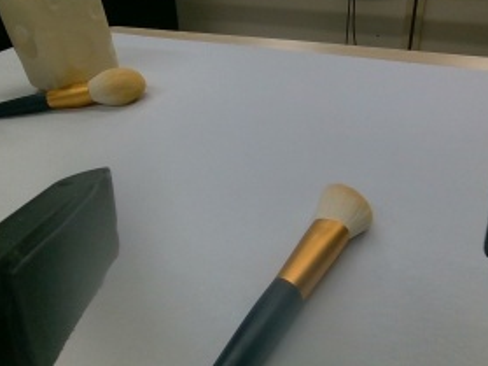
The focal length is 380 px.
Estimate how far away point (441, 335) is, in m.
0.165
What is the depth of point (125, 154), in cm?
30.9
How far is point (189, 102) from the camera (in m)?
0.381
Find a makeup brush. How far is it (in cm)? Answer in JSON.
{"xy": [341, 221], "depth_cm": 20.5}
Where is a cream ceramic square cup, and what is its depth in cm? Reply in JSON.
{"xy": [51, 7], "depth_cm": 36.5}
